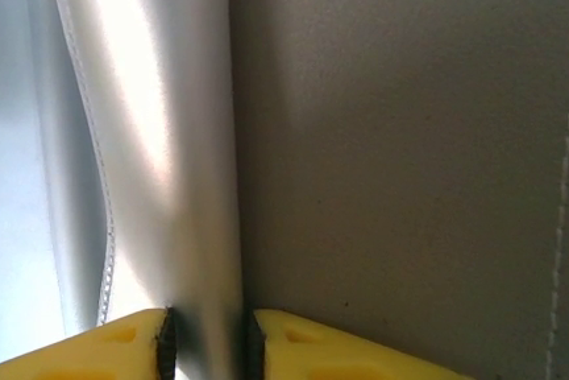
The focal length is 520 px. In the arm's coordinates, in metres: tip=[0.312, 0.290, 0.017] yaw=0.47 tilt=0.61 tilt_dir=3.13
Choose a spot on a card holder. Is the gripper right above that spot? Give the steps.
Card holder: pixel (407, 119)
Going straight down, the gripper lands at: (213, 333)
Error right in the picture ≈ 0.030 m
Error up in the picture ≈ 0.040 m
Picture right, in the arm's axes = (cos(yaw), sin(yaw)) = (cos(0.47), sin(0.47)) = (0.892, 0.453)
Picture up, in the arm's axes = (-sin(yaw), cos(yaw)) = (-0.453, 0.892)
Move = error right · picture right + error up · picture up = 0.030 · (0.892, 0.453) + 0.040 · (-0.453, 0.892) = (0.009, 0.049) m
Target = tip + move = (0.312, 0.290) + (0.009, 0.049) = (0.321, 0.339) m
Distance to move = √(0.009² + 0.049²) = 0.050 m
Lined up (within 0.02 m)? 0.050 ≥ 0.02, so no
